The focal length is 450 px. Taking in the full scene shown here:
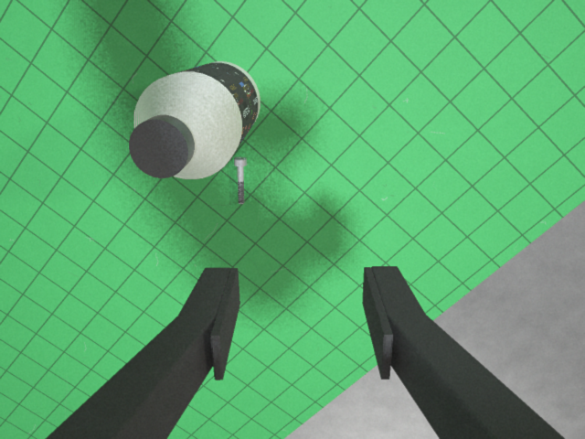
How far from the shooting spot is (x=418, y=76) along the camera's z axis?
0.36 m

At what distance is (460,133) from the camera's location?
37.9 centimetres

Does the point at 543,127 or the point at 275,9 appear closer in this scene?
the point at 275,9

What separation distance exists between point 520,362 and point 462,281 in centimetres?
115.3

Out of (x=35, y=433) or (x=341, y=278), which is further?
(x=35, y=433)

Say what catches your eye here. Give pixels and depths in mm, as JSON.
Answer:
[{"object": "bottle", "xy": [193, 121], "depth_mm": 241}, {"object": "bolt", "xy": [240, 165], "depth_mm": 388}]

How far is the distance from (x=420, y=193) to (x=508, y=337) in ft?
3.77

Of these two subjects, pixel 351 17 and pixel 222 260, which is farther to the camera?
pixel 222 260

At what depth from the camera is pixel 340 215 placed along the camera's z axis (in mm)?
414

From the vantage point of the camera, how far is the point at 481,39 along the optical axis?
13.82 inches

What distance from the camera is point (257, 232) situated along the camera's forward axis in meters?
0.42

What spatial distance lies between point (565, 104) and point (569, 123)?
1.6 cm

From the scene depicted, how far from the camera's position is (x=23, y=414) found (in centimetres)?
53.1

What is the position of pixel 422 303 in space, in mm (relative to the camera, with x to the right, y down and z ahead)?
(129, 83, 445)

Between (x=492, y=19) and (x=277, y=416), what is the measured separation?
17.60 inches

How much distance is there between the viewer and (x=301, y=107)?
1.239 feet

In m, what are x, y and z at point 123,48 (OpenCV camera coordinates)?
(-0.137, -0.140, 0.366)

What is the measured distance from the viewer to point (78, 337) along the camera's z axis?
1.583 feet
